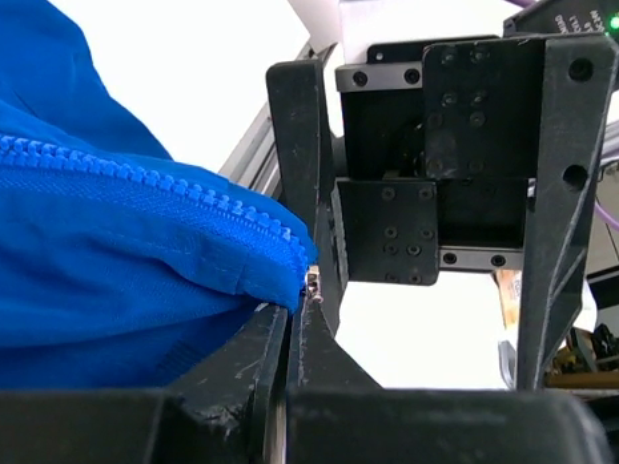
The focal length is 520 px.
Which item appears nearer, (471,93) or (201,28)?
(471,93)

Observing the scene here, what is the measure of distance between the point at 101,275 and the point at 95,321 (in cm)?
1.4

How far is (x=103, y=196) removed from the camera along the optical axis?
0.427 ft

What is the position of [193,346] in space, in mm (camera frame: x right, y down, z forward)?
(-32, 31, 143)

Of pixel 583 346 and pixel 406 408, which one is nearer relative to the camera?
pixel 406 408

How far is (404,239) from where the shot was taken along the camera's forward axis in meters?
0.224

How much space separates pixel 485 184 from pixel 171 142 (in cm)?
23.1

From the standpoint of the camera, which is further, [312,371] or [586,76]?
[586,76]

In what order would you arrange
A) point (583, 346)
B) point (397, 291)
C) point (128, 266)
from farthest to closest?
1. point (583, 346)
2. point (397, 291)
3. point (128, 266)

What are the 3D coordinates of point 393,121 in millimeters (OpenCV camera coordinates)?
(35, -46, 219)

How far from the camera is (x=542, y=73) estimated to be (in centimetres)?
17.6

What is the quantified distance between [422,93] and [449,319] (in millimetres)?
505

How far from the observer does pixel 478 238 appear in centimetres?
22.6

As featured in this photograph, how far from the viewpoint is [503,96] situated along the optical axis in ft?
0.607

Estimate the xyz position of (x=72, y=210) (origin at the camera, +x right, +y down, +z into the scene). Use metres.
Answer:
(-0.060, -0.005, 0.133)

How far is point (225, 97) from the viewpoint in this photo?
44.9 centimetres

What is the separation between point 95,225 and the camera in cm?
13.3

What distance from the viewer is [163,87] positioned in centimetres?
38.6

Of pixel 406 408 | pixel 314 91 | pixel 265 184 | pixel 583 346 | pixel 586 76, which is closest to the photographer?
pixel 406 408

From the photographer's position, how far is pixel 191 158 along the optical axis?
380 millimetres

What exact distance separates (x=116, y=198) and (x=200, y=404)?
7.3 centimetres

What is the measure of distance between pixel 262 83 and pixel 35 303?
1.316 feet

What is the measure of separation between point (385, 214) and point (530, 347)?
0.086m
